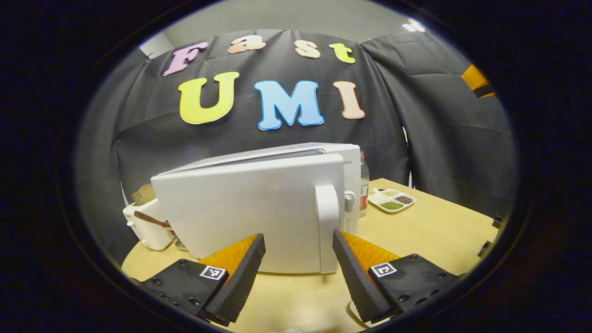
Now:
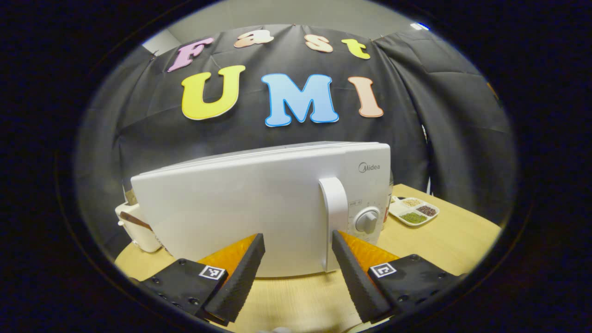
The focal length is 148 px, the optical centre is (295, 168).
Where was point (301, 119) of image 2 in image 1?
[290, 122]
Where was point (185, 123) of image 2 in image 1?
[182, 126]
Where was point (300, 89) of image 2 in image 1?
[289, 94]
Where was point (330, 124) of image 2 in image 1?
[316, 126]
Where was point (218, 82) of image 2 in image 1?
[214, 88]
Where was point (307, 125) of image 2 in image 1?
[295, 127]
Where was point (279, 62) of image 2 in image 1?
[270, 69]
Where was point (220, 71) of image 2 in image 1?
[215, 77]
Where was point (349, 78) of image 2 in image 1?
[334, 83]
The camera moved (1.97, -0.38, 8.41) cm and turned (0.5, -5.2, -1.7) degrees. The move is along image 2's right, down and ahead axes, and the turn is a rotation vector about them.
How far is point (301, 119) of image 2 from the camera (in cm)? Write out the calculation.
Match in image 1: (290, 122)
Lens distortion: too large to triangulate
Depth ≈ 64.7 cm
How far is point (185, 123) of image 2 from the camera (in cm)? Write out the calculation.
Match in image 1: (182, 126)
Lens distortion: too large to triangulate
Depth ≈ 50.8 cm
